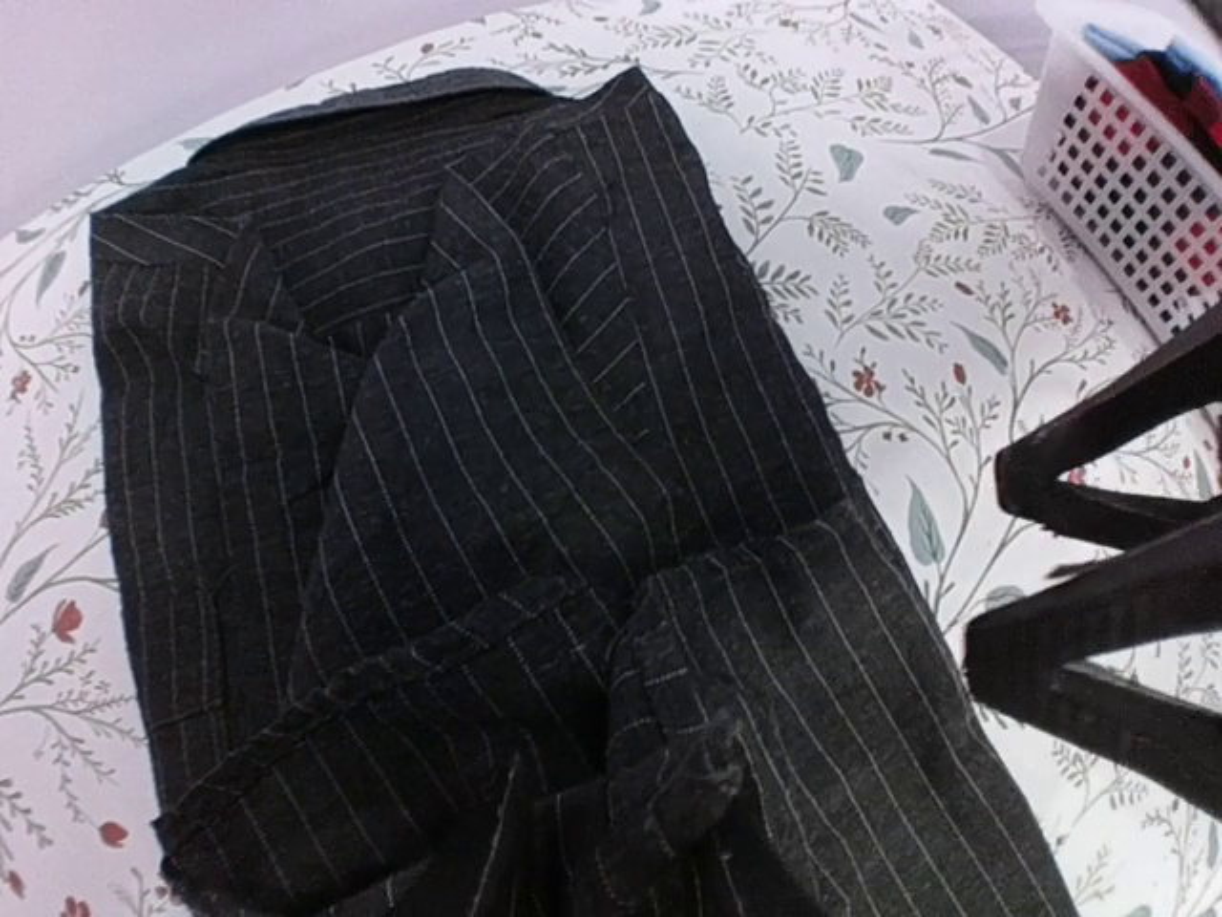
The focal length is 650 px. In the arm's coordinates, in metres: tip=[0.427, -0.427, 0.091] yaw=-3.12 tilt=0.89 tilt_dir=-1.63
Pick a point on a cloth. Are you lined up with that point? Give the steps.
Cloth: at (524, 612)
Spot straight below the gripper: (592, 769)
Error right in the picture ≈ -0.014 m
Error up in the picture ≈ 0.031 m
Picture right, in the arm's axes = (cos(yaw), sin(yaw)) = (cos(-3.12), sin(-3.12)) = (-1.000, -0.022)
Picture up, in the arm's axes = (-sin(yaw), cos(yaw)) = (0.022, -1.000)
Move = error right × picture right + error up × picture up = -0.014 × (-1.000, -0.022) + 0.031 × (0.022, -1.000) = (0.015, -0.031) m
New position = tip + move = (0.427, -0.427) + (0.015, -0.031) = (0.442, -0.458) m
Distance to move = √(0.015² + (-0.031)²) = 0.034 m
Lined up (within 0.02 m)? 0.034 ≥ 0.02, so no
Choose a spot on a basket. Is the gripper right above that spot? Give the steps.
Basket: at (1121, 176)
Spot straight below the gripper: (592, 769)
Error right in the picture ≈ 0.254 m
Error up in the picture ≈ 0.226 m
Picture right, in the arm's axes = (cos(yaw), sin(yaw)) = (cos(-3.12), sin(-3.12)) = (-1.000, -0.022)
Picture up, in the arm's axes = (-sin(yaw), cos(yaw)) = (0.022, -1.000)
Move = error right × picture right + error up × picture up = 0.254 × (-1.000, -0.022) + 0.226 × (0.022, -1.000) = (-0.249, -0.232) m
New position = tip + move = (0.427, -0.427) + (-0.249, -0.232) = (0.178, -0.659) m
Distance to move = √((-0.249)² + (-0.232)²) = 0.340 m
Lined up (within 0.02 m)? 0.340 ≥ 0.02, so no
